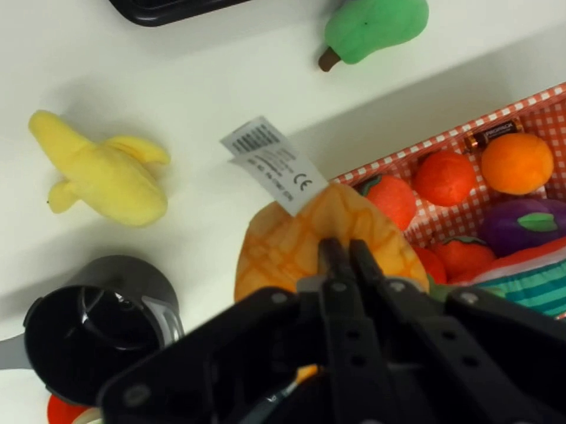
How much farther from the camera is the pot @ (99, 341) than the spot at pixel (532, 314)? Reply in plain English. It's 0.306 m deeper.
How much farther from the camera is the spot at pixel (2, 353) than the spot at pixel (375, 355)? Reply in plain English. It's 0.259 m deeper.
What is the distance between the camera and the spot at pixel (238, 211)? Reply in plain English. 0.422 m, roughly.
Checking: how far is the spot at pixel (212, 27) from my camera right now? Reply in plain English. Close to 0.389 m.
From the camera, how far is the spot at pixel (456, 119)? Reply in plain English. Approximately 0.431 m.
